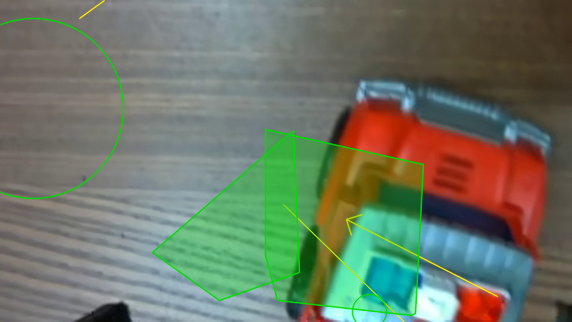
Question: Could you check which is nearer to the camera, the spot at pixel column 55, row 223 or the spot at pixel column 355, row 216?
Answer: The spot at pixel column 355, row 216

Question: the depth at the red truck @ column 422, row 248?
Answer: 9.3 cm

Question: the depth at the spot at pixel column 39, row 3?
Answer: 17.1 cm

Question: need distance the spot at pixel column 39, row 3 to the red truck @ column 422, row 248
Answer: 15.4 cm

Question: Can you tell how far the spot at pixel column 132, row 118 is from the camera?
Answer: 17.5 cm

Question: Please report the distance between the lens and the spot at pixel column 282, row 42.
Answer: 15.4 cm

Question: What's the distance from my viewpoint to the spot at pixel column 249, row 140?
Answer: 16.7 cm

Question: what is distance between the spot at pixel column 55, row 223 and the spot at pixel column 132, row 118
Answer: 6.0 cm

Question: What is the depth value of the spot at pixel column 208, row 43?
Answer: 16.0 cm

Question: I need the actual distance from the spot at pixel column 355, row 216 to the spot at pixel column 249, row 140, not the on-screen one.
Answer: 7.6 cm

